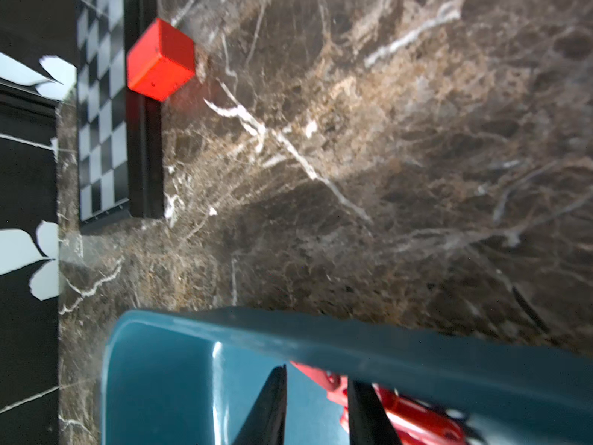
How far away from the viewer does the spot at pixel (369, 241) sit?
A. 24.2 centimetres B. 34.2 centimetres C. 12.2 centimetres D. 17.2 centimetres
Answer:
C
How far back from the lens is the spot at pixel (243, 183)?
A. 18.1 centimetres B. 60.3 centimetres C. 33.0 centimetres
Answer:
A
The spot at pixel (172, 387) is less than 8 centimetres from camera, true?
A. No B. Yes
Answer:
A
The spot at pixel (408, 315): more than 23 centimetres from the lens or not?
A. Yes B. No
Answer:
B
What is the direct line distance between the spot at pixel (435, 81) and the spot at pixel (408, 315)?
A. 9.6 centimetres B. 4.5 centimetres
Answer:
A
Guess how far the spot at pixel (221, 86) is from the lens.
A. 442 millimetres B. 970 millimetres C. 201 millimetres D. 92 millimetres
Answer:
C
